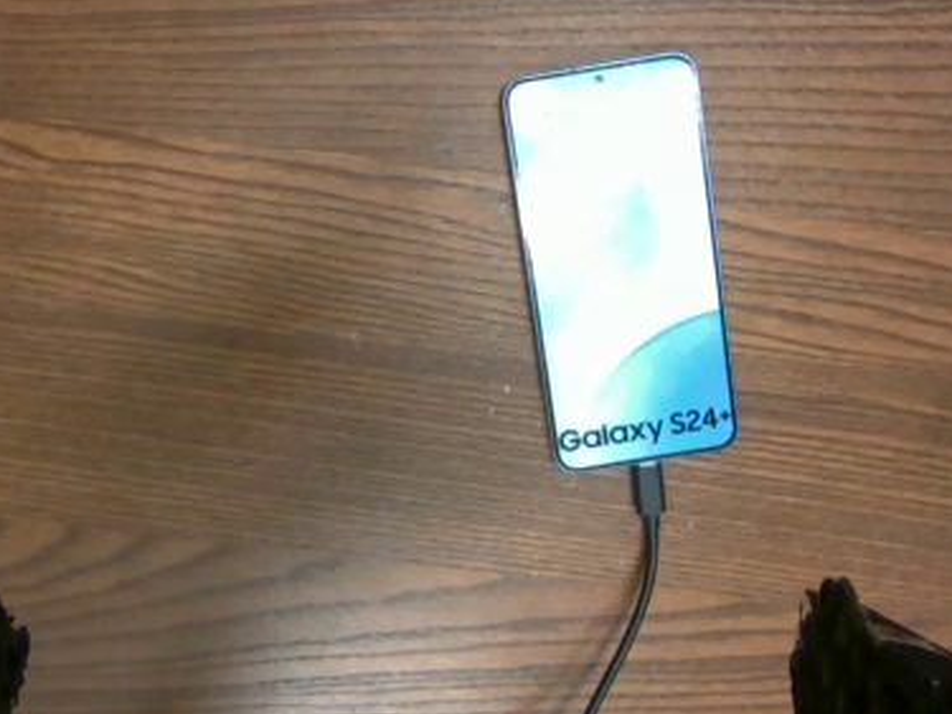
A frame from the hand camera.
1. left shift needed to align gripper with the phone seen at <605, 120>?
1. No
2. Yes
1. No
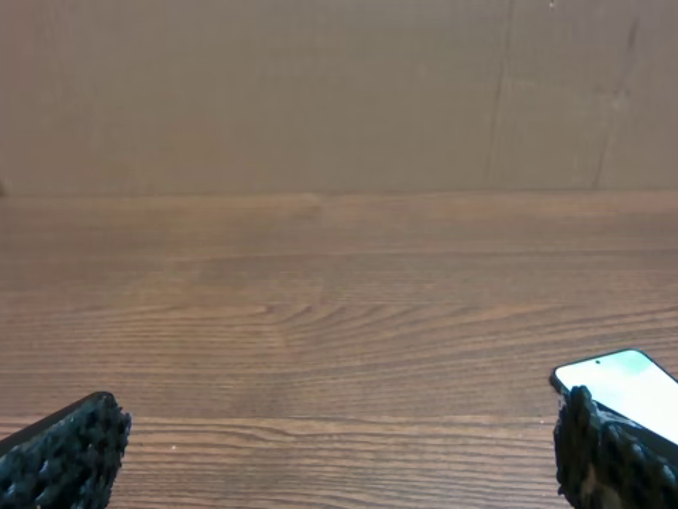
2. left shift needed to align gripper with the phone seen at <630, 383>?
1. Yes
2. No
2. No
